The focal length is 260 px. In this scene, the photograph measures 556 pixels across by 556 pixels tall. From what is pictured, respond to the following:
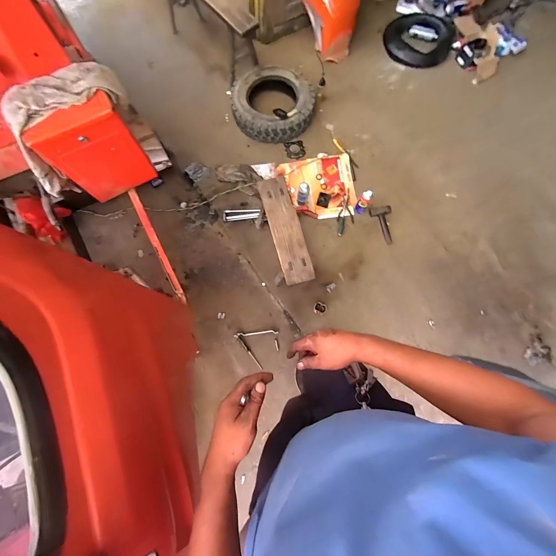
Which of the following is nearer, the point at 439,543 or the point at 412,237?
the point at 439,543

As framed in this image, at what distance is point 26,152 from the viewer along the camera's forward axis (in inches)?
31.92

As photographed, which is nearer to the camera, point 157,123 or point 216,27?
point 216,27

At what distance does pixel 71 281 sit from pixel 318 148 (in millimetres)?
1668

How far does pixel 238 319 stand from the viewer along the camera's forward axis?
1.435 meters

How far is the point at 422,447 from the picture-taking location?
24.8cm

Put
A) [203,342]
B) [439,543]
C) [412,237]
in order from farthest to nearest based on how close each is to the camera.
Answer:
1. [412,237]
2. [203,342]
3. [439,543]

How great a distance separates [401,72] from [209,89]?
147.0 centimetres

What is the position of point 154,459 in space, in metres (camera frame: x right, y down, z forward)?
(-0.185, 0.273, 0.398)

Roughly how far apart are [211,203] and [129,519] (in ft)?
4.903

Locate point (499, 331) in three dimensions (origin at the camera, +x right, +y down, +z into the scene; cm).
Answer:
(118.8, 28.4, 142.0)

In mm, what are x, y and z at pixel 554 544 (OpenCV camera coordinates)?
(150, 145, 144)

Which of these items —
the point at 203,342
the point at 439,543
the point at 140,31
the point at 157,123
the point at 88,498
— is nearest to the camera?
the point at 439,543

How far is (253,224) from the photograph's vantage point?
153.6cm

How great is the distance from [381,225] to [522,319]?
34.23 inches

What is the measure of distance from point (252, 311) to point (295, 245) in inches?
18.42

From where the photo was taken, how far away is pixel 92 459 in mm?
318

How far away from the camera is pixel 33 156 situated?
32.64 inches

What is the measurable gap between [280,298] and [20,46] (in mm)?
1264

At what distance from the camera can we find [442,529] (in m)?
0.168

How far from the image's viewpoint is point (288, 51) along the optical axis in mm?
1948

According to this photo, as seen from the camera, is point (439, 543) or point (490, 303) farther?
point (490, 303)

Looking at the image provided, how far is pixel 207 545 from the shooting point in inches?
13.15
